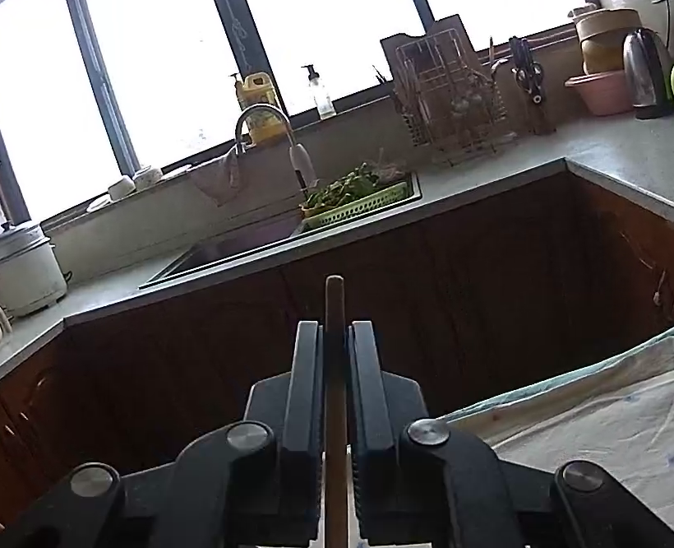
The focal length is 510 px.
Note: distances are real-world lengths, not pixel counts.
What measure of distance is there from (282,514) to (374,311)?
3.827 ft

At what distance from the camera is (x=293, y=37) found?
5.673 ft

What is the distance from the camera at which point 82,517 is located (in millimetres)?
58

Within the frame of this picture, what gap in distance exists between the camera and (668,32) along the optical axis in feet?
3.597

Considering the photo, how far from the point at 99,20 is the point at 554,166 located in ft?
6.171

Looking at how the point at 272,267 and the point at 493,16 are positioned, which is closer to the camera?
the point at 272,267

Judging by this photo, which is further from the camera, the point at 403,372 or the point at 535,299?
the point at 403,372

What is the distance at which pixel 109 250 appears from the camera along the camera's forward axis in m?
1.902

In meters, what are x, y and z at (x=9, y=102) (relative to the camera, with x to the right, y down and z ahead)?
(-1.565, -0.763, 1.939)

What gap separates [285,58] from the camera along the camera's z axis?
175.4 cm

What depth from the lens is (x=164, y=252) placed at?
6.025ft

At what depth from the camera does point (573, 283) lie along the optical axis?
45.05 inches

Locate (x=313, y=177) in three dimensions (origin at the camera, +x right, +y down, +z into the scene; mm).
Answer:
(-72, -298, 1552)

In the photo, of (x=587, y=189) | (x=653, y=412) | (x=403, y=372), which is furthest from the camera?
(x=403, y=372)

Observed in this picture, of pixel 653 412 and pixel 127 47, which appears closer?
pixel 653 412

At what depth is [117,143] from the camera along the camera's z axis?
1937 mm

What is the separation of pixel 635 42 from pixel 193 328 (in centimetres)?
135.9

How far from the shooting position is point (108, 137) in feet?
6.341

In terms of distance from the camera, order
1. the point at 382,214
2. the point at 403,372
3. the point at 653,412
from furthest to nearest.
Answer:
the point at 403,372 > the point at 382,214 > the point at 653,412

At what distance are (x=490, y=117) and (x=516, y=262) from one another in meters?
0.499

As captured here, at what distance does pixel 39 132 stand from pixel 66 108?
197mm

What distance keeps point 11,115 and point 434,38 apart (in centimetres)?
194.1

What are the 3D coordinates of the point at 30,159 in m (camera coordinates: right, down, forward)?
(-1.445, -0.496, 2.021)
